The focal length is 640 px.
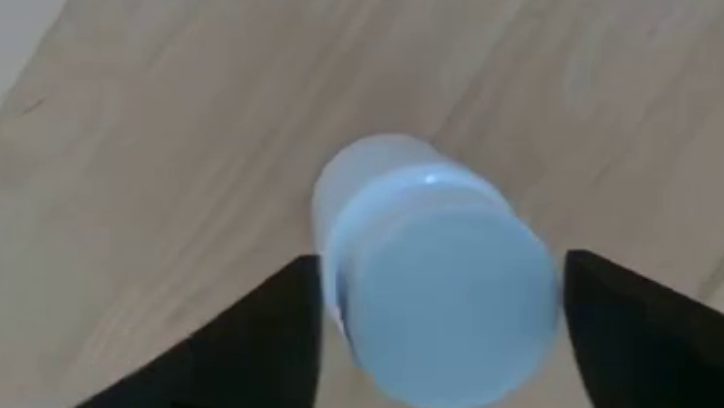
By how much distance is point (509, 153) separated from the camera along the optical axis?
0.171 meters

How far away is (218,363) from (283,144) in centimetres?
10.0

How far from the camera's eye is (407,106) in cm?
16.5

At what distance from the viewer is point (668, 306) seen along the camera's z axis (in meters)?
0.081

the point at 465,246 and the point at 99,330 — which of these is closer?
the point at 465,246

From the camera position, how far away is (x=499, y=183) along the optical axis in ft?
0.568

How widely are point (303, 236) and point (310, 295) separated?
0.078m

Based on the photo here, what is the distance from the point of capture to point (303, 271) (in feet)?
0.324

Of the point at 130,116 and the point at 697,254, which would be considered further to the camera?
the point at 697,254

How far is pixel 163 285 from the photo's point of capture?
0.169 metres

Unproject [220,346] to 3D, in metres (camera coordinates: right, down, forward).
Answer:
(-0.016, 0.016, 0.074)

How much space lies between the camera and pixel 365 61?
16.1cm

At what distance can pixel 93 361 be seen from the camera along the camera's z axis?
0.172m

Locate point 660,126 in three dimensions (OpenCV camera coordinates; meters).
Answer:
(0.084, -0.022, 0.174)

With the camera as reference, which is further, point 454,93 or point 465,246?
point 454,93

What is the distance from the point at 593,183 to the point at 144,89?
122 millimetres

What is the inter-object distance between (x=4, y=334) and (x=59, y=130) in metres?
0.056
